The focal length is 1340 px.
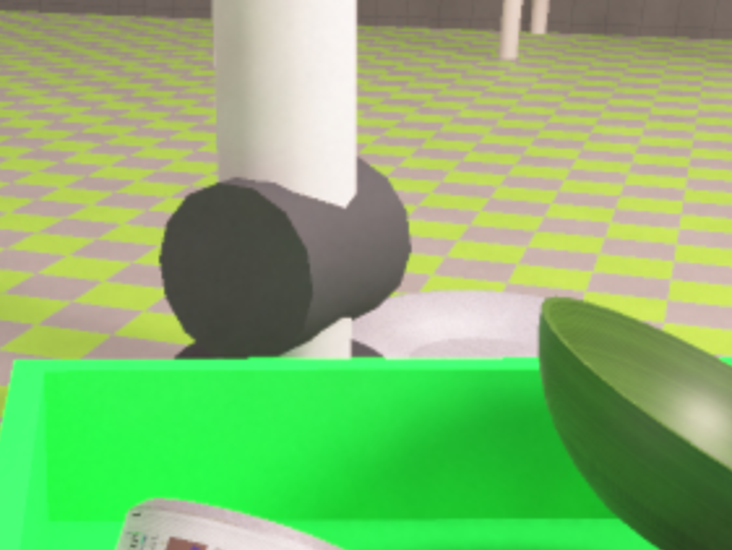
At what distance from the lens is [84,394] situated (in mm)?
566

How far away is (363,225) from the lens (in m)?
0.672

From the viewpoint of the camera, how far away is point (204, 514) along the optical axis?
394mm

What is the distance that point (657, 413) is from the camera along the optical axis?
56.7 centimetres

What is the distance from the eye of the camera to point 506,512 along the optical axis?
616mm

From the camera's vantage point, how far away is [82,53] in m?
2.185

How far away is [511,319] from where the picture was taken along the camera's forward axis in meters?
0.873
